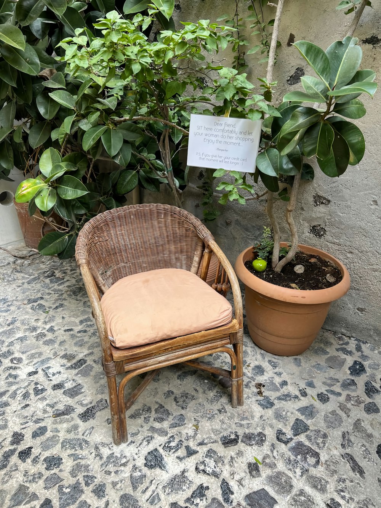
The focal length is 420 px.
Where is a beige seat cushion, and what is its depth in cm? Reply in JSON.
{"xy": [161, 306], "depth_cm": 138.0}
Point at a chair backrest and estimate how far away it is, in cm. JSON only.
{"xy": [141, 241], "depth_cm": 166.1}
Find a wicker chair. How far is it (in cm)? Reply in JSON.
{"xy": [147, 253], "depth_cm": 168.3}
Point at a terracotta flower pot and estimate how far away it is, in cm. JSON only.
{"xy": [286, 307], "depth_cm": 161.2}
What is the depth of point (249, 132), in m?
1.430
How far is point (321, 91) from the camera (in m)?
1.229
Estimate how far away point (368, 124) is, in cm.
158.7
